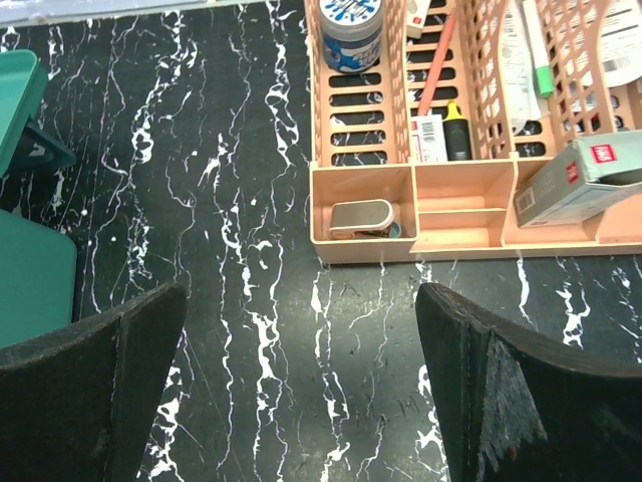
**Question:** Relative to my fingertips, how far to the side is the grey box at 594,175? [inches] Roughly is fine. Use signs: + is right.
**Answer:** 7

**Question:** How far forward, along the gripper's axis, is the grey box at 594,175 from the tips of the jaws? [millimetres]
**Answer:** 106

